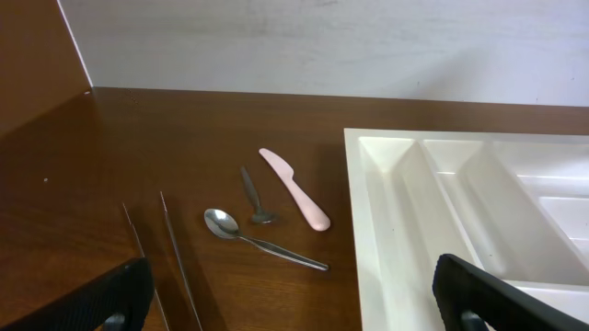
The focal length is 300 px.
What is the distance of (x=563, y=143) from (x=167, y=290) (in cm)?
48.3

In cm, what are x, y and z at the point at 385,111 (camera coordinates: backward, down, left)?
(-54.5, -10.0, -16.3)

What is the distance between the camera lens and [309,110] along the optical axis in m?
0.55

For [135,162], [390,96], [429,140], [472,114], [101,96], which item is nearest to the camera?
[429,140]

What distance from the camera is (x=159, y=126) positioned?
1.684 ft

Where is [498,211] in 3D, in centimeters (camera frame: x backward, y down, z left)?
(-32.6, 5.0, -22.2)

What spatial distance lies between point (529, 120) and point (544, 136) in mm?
158

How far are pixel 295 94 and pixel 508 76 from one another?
0.40 m

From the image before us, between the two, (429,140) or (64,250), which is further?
(429,140)

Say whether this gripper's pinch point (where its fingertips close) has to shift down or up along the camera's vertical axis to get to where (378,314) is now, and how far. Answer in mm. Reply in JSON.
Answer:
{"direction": "down", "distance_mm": 63}

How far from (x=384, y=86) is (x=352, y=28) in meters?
0.13

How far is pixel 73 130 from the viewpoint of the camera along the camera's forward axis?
0.51 meters

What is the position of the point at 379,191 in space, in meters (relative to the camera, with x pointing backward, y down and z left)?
(-0.375, 0.032, -0.105)

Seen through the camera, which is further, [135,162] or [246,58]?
[246,58]

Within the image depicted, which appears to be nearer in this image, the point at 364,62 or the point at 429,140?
the point at 429,140

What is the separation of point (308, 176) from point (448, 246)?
185mm

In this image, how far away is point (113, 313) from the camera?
0.08 meters

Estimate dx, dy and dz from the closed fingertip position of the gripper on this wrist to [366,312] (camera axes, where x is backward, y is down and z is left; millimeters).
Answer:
(-101, 63, -48)

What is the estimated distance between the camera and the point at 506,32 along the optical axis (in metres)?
0.50

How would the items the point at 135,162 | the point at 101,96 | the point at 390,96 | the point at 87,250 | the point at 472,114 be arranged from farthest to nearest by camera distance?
the point at 101,96, the point at 390,96, the point at 472,114, the point at 135,162, the point at 87,250

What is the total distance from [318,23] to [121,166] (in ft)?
1.32

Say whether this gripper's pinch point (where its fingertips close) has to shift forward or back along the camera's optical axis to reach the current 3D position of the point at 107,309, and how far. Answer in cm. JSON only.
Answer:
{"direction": "back", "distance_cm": 2.2}

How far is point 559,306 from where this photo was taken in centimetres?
21.2

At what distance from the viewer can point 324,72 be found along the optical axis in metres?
0.58

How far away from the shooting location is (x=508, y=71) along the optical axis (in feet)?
1.75

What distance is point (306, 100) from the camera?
0.59 m

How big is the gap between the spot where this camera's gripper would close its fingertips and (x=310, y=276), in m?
0.19
